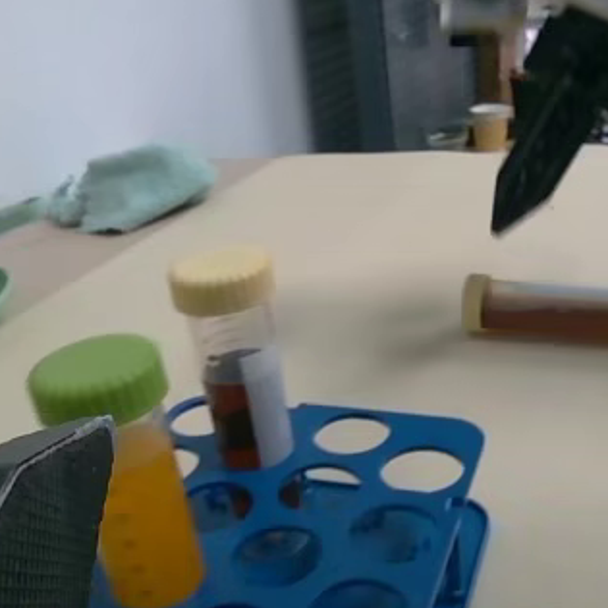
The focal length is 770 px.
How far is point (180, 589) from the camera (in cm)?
21.6
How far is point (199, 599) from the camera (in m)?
0.216
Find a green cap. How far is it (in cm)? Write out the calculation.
Location: (107, 375)
Edges: (34, 402), (164, 365)
Apparent span = √((164 − 34)² + (402 − 365)²) = 135 px
Physical span ≈ 3.2 cm
Distance from the camera = focal length × physical span / apparent span = 770 × 3.2 / 135 = 18.3 cm
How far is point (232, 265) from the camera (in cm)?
24.6
